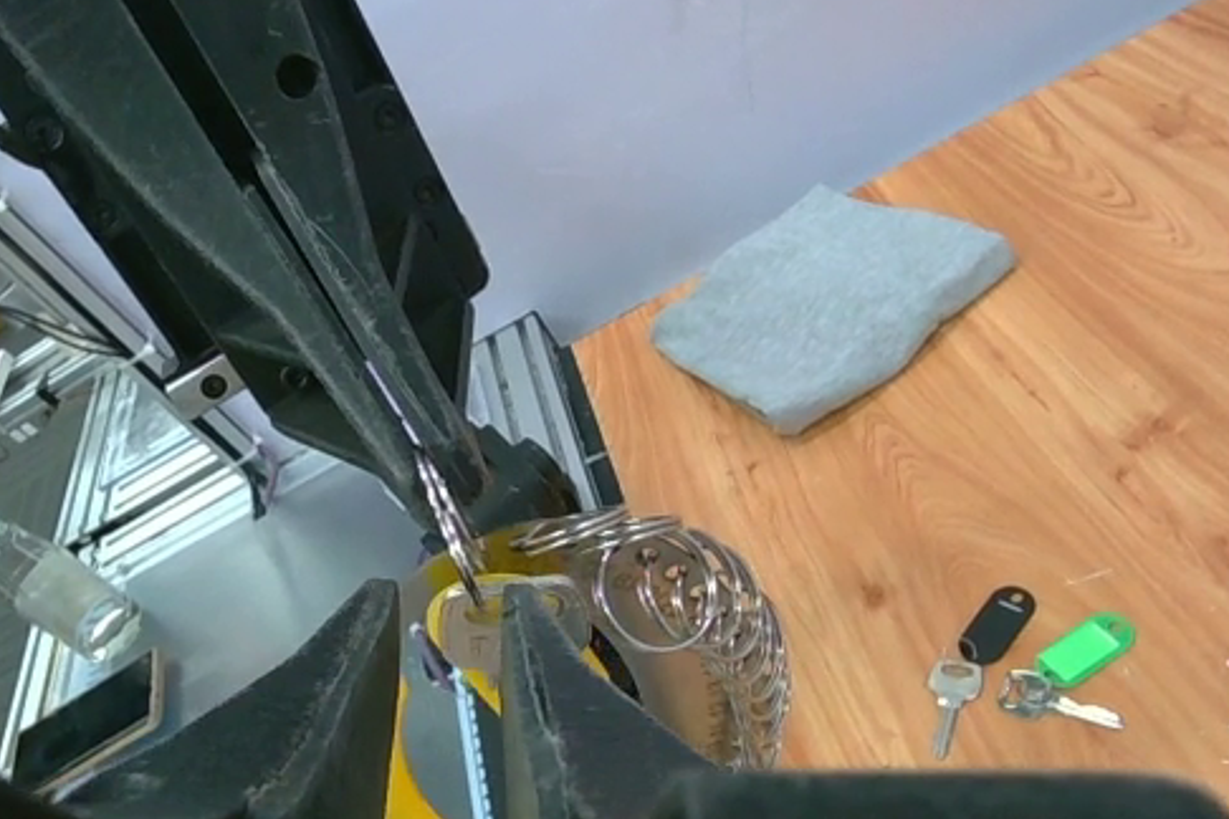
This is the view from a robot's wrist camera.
[request] Ignore everything else; how wide is the grey cloth?
[reply] About 18.9 cm, judging by the image.
[request] How far away from the viewer does the grey cloth sit?
[reply] Its depth is about 67.3 cm.
[request] depth of the green-tagged key @ x=1101, y=638
[reply] Estimated at 47.0 cm.
[request] how far apart the grey cloth @ x=820, y=307 and the black-tagged key @ x=990, y=635
[reply] approx 26.6 cm
